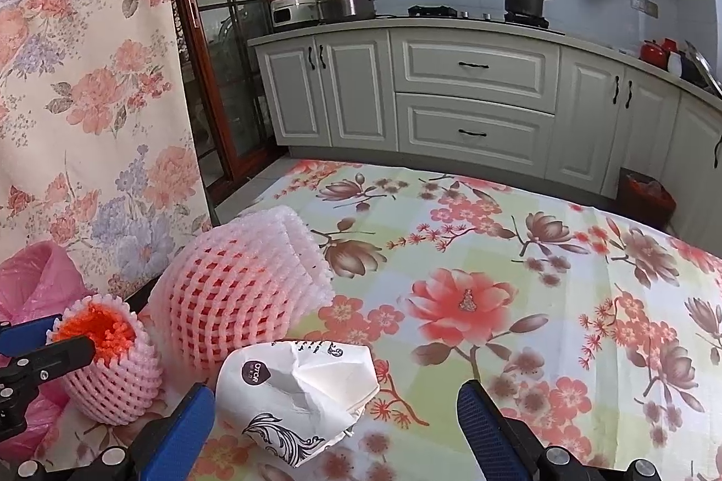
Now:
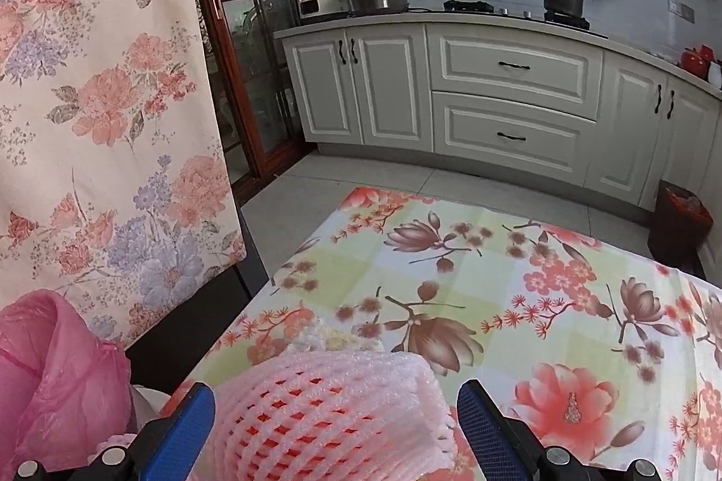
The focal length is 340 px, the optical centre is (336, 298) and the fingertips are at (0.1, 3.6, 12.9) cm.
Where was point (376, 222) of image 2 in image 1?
[312, 183]
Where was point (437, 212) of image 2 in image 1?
[363, 173]
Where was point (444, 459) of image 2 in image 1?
[324, 298]
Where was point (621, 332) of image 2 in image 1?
[523, 248]
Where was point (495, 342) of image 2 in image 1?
[398, 255]
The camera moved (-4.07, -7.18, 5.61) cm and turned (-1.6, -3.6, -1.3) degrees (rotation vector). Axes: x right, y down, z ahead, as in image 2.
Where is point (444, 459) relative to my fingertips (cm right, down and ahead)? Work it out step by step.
Match in image 1: (324, 298)
Lens distortion: too large to triangulate
Estimated depth ≈ 12.0 cm
Right of the camera ≈ 4.3 cm
Down from the camera ≈ 6.5 cm
Offset = (right, down, depth) - fingertips = (4.3, 6.5, 12.0) - (0.1, 3.6, 12.9) = (4.2, 2.9, -0.9) cm
Is that point where the fingertips would close? no
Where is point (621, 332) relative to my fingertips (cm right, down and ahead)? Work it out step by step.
Match in image 1: (523, 248)
Lens distortion: too large to triangulate
Estimated depth ≈ 19.0 cm
Right of the camera ≈ 21.7 cm
Down from the camera ≈ 2.6 cm
Offset = (right, down, depth) - fingertips = (21.7, 2.6, 19.0) - (0.1, 3.6, 12.9) = (21.6, -1.0, 6.1) cm
Is that point where the fingertips would close? no
